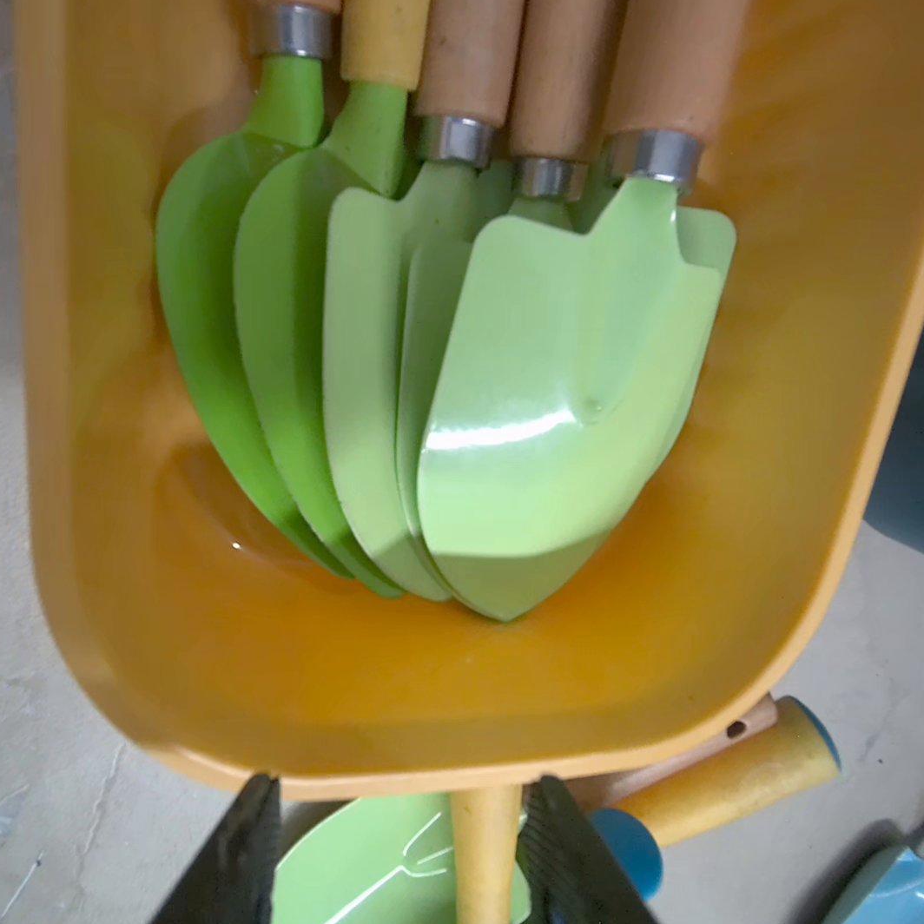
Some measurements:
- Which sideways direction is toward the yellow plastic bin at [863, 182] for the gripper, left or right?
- Right.
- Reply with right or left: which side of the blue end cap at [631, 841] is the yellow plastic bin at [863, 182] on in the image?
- Right.
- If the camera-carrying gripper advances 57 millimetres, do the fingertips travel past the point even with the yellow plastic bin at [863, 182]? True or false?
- False.
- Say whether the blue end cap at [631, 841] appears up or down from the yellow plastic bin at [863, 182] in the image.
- Down.
